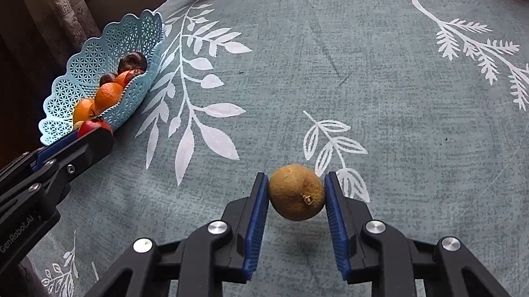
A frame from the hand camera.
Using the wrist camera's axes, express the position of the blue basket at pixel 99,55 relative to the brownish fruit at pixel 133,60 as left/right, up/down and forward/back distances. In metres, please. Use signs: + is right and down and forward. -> (-0.100, -0.024, +0.032)
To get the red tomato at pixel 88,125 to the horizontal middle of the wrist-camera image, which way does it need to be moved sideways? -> right
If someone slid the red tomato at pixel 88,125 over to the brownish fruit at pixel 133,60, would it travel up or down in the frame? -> up
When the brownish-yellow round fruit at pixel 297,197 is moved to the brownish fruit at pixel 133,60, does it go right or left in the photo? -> left
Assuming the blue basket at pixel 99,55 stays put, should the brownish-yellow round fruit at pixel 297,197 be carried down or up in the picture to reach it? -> up
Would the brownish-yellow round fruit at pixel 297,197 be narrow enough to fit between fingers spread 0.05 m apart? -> yep
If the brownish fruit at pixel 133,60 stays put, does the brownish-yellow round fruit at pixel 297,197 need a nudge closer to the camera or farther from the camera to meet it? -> farther
